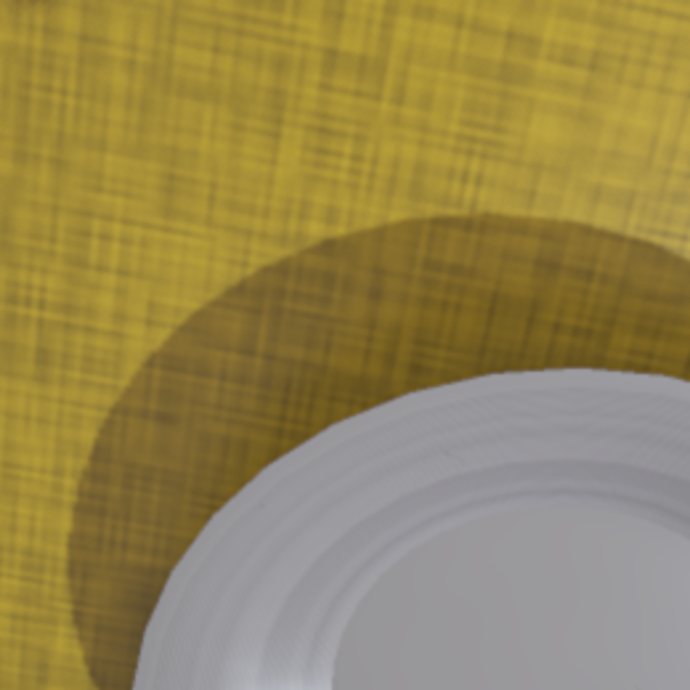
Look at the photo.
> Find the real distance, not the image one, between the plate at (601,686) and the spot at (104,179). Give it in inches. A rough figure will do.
5
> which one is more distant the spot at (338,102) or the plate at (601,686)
plate at (601,686)
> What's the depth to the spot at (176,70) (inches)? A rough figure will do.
7
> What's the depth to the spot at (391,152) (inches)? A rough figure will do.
7
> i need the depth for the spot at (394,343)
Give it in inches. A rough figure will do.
7
